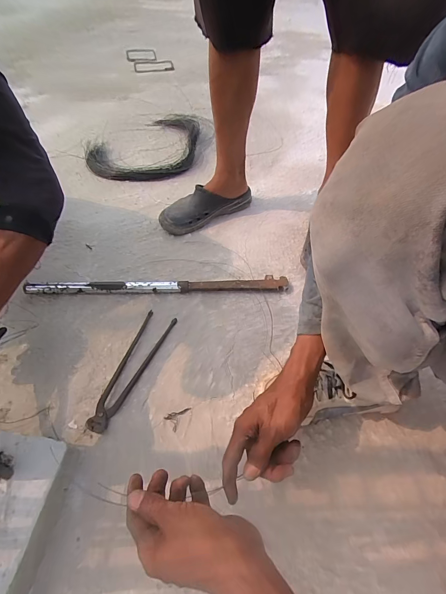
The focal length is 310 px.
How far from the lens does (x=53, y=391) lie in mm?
544

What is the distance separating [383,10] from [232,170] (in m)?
0.434

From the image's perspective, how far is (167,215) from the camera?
0.822 metres

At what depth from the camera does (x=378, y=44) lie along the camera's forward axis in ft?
1.599

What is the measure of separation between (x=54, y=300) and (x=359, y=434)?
2.149 ft

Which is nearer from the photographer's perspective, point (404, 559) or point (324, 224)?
point (324, 224)

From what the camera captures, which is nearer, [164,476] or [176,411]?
[164,476]

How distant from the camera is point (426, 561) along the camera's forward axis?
397mm

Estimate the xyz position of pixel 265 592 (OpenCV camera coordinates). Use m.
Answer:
(0.032, 0.226, 0.233)

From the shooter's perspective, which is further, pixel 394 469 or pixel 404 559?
pixel 394 469

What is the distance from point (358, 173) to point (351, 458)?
0.455m

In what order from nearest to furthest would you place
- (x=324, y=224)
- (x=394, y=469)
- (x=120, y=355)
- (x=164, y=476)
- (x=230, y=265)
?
1. (x=324, y=224)
2. (x=164, y=476)
3. (x=394, y=469)
4. (x=120, y=355)
5. (x=230, y=265)

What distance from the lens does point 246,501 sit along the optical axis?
0.432 m

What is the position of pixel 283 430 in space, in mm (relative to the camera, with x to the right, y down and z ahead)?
(72, 158, 362)

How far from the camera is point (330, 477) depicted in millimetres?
455

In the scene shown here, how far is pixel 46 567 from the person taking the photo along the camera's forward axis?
391 mm

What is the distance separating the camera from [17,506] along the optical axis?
38.4cm

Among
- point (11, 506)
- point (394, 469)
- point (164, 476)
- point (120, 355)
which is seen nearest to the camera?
point (164, 476)

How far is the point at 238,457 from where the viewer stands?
37.4cm

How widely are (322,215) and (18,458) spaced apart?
1.603ft

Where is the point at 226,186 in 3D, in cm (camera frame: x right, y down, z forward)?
(0.8, -30.5, 84.4)

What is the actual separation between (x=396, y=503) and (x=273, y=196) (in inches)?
31.63

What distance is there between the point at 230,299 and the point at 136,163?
715mm
